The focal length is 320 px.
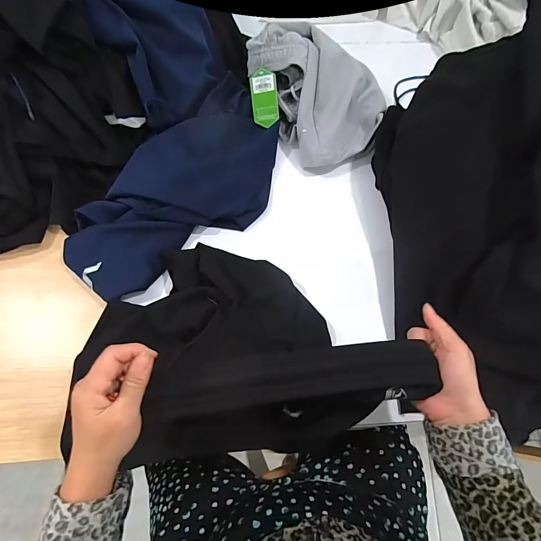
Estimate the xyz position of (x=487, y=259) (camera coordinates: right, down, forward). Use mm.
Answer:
(258, -13, 380)

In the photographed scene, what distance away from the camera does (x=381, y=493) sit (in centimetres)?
43.1

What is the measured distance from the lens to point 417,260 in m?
0.441

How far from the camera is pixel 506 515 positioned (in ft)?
0.951

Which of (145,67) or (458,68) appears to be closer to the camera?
(458,68)

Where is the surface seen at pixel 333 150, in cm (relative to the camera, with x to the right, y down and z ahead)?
(11.5, -22.0, 58.4)

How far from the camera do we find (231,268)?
48.4 centimetres

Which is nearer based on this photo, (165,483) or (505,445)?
(505,445)

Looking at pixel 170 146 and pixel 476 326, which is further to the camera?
pixel 170 146

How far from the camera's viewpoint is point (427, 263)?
42.9 cm

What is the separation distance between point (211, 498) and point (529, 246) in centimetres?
52.8

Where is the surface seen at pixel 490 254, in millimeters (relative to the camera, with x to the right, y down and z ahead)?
(262, -19, 380)

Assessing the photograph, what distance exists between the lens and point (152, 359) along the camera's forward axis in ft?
0.991

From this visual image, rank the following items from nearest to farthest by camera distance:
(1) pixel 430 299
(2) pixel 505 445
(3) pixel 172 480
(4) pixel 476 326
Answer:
(2) pixel 505 445 < (4) pixel 476 326 < (1) pixel 430 299 < (3) pixel 172 480

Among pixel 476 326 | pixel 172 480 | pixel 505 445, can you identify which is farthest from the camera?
pixel 172 480

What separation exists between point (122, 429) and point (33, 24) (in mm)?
547

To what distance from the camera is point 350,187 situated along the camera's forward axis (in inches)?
23.32

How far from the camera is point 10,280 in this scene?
20.39 inches

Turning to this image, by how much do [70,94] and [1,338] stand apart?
39.4 cm

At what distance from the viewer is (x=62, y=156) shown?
0.510 meters

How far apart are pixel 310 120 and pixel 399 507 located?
617 millimetres

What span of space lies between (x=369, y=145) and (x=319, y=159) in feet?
0.342

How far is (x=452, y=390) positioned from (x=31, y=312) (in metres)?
0.584
